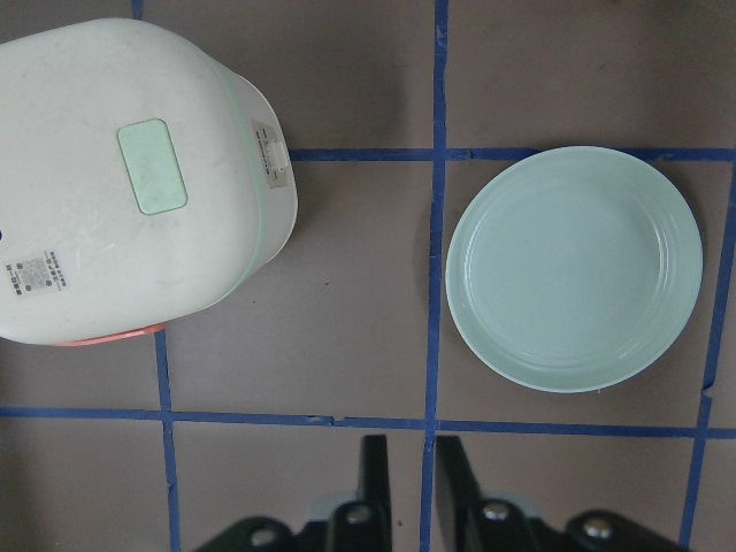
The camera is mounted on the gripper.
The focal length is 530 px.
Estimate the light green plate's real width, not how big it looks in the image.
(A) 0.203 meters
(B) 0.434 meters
A
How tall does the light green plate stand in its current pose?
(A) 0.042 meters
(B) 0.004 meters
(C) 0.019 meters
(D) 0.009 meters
C
